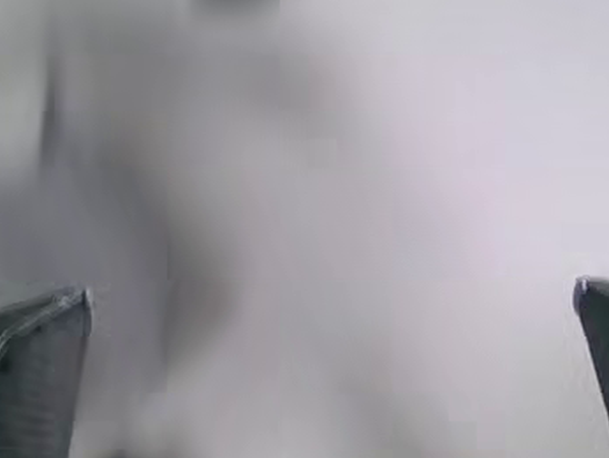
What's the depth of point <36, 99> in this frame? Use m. 0.346
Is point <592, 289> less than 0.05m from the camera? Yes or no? No.
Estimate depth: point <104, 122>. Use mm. 329
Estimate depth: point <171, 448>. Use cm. 21.4
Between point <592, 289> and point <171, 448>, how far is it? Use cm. 15.4
